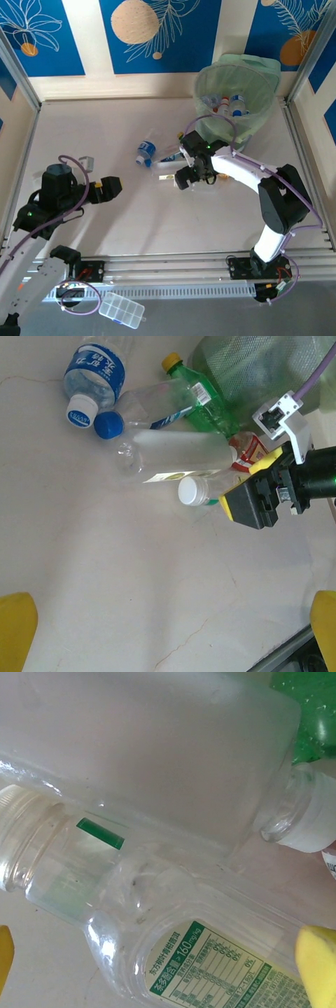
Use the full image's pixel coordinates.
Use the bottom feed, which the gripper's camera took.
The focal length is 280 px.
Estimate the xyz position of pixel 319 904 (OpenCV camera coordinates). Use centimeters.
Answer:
(8.0, 3.4, 15.4)

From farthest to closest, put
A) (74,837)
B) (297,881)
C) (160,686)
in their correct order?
(297,881) > (74,837) > (160,686)

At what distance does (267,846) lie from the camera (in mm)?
146

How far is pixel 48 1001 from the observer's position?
16.0cm

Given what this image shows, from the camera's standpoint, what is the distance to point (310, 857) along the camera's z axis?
0.485 feet

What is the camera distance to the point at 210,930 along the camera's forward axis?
0.091 meters

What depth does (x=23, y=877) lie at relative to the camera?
98 millimetres

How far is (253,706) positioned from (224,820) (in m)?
0.034

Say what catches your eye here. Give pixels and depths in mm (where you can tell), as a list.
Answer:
- green bottle (330, 707): 90 mm
- clear bottle (136, 912)
- frosted bottle (136, 747): 82 mm

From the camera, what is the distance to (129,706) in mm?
79

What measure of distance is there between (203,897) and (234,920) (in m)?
0.013

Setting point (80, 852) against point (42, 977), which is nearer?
point (80, 852)

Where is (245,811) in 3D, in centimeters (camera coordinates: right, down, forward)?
(2.4, -0.9, 8.8)

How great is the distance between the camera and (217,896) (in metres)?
0.096

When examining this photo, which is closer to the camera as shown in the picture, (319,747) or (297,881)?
(319,747)

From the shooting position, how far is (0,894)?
144 millimetres

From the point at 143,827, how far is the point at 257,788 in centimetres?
3.8
